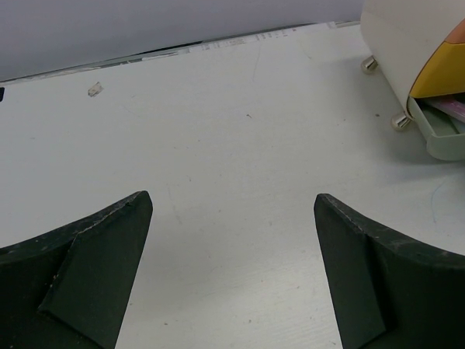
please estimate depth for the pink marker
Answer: roughly 43.7 centimetres
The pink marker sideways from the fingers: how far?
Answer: 30.0 centimetres to the right
